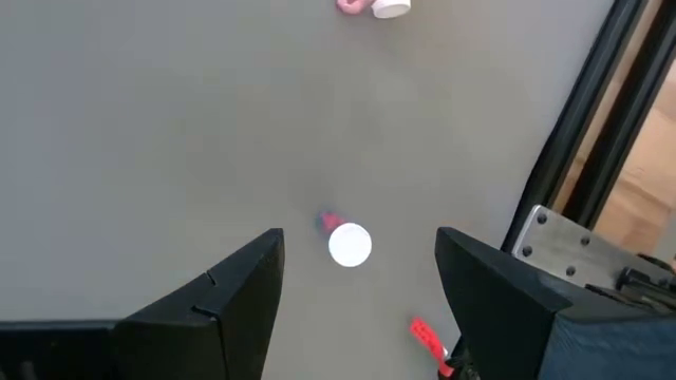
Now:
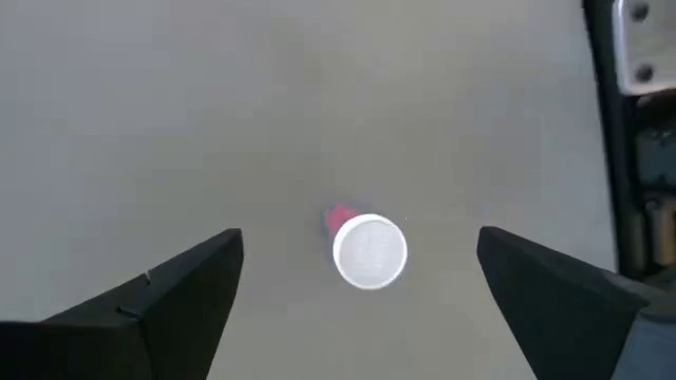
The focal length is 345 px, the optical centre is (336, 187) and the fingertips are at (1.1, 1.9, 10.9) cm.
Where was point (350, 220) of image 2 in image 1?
[341, 225]
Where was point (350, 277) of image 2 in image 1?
[336, 259]
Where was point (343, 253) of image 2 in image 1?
[334, 244]
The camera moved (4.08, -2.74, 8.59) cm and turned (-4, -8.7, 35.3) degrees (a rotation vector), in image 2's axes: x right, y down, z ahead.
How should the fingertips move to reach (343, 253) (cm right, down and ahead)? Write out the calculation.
In image 1: (334, 244)
Lens distortion: small
Without the rotation = (334, 244) rotated by (4, 8.7, -35.3) degrees = (410, 197)
Shift in x = 410 - 343 = 67 px
Pixels from centre = 410 - 336 = 74 px
Depth = (focal length * move right - pixels from centre * move ahead) / shift = (345 * 4.08 - 74 * 8.59) / 67 = (1407.6 - 635.66) / 67 = 771.94 / 67 = 11.5 cm
Right of the camera = (x - centre x) * depth / focal length = (343 - 336) * 11.5 / 345 = 0.2 cm
Down from the camera = (y - centre y) * depth / focal length = (253 - 187) * 11.5 / 345 = 2.2 cm
From the fingertips = (right, down, depth) - fingertips = (0.2, 2.2, 11.5) - (1.1, 1.9, 10.9) = (-0.9, 0.3, 0.6) cm
If I closed now, would that point be between the fingertips? maybe
